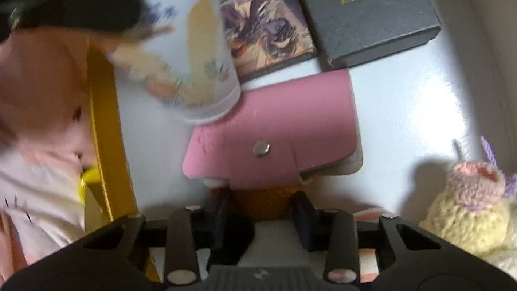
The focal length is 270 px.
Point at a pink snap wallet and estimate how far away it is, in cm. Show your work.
Pixel: (278, 132)
Edges: (259, 88), (279, 186)
Apparent span = √((279 − 259)² + (186 − 88)²) = 100 px
Physical span ≈ 5.6 cm
Distance = focal length × physical span ÷ apparent span = 270 × 5.6 ÷ 100 = 15.1 cm
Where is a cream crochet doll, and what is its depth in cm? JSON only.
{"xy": [486, 208], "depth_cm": 8.6}
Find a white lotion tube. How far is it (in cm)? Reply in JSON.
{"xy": [180, 33], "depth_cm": 8.6}
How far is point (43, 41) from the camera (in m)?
0.156
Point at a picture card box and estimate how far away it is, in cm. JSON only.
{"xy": [267, 30], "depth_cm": 15.7}
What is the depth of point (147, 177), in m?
0.143
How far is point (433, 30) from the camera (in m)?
0.118
